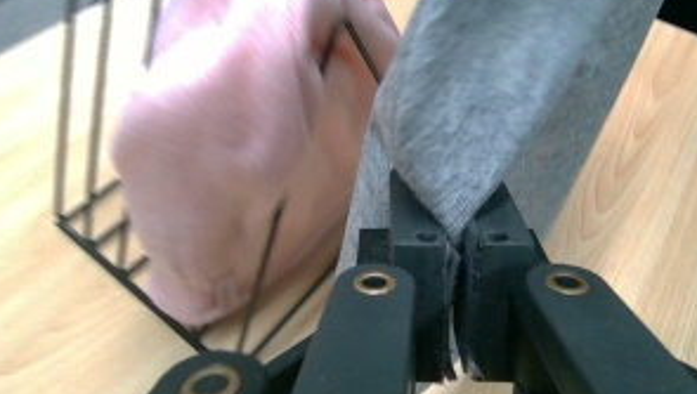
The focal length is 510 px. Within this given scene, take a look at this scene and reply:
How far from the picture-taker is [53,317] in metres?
0.309

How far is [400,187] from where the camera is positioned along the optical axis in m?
0.108

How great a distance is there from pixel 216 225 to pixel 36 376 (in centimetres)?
15.2

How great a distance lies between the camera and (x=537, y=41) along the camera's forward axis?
91 mm

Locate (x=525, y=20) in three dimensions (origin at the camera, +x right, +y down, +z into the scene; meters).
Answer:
(0.032, -0.032, 0.090)

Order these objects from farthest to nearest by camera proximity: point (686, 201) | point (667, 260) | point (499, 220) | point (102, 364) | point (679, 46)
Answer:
point (679, 46) > point (686, 201) > point (667, 260) > point (102, 364) > point (499, 220)

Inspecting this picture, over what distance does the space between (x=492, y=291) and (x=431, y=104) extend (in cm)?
3.6

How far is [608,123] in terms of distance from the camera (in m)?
0.402

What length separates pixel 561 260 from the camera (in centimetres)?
33.2

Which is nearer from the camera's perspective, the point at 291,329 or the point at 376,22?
the point at 376,22

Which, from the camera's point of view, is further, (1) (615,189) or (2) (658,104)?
(2) (658,104)

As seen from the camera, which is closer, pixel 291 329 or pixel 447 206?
pixel 447 206

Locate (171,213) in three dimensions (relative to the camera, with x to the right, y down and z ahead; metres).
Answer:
(-0.074, 0.007, 0.222)

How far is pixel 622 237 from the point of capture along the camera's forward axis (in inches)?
13.46

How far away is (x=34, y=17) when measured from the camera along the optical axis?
1.381m

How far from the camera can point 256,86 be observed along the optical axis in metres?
0.178

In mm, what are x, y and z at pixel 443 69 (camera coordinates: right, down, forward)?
(18, -24, 93)

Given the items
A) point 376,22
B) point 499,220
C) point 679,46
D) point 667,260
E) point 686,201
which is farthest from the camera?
point 679,46

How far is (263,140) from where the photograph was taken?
190 millimetres

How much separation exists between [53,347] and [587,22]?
315mm

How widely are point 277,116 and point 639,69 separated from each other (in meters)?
0.402

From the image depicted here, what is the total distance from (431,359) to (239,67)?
0.416ft

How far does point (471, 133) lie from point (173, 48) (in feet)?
0.465
